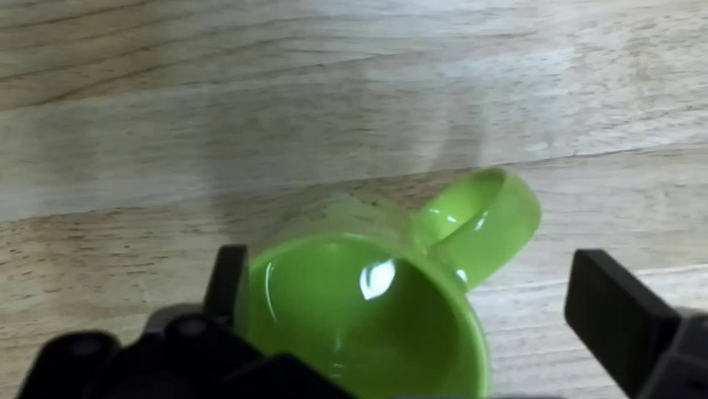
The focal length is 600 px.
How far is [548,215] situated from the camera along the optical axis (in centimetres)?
26.2

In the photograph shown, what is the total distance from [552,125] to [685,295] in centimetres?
9.2

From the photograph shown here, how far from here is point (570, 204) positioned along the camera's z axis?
26.1cm

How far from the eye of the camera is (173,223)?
0.871 ft

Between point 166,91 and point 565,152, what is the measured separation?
172 millimetres

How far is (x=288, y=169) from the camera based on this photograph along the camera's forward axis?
261mm

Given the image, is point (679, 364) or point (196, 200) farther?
point (196, 200)

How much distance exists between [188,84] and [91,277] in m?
0.10

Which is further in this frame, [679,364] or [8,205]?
[8,205]

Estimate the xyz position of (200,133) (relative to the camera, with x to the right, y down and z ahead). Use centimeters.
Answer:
(-6.8, -2.9, 25.9)

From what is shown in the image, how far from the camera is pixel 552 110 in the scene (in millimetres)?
255

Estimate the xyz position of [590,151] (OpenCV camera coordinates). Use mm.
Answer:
(97, -20, 257)

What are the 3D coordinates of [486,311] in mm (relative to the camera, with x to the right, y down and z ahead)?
(58, 49, 269)

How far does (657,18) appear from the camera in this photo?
24.8 centimetres

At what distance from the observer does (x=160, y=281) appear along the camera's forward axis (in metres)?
0.27

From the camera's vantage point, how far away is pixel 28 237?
0.27 metres

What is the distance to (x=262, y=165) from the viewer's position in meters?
0.26

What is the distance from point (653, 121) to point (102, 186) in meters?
0.24

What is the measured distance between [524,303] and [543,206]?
43 millimetres

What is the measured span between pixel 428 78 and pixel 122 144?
0.450 feet
